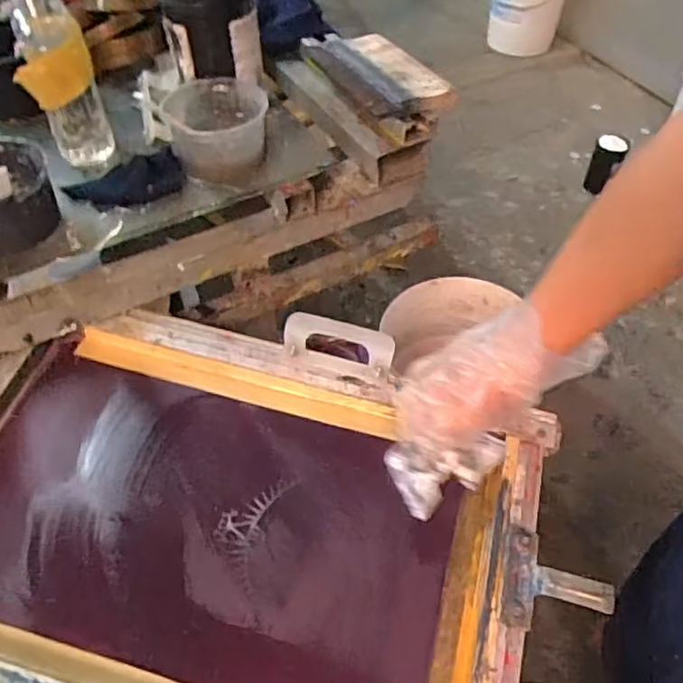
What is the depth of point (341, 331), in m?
0.652
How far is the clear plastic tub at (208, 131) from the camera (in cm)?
69.8
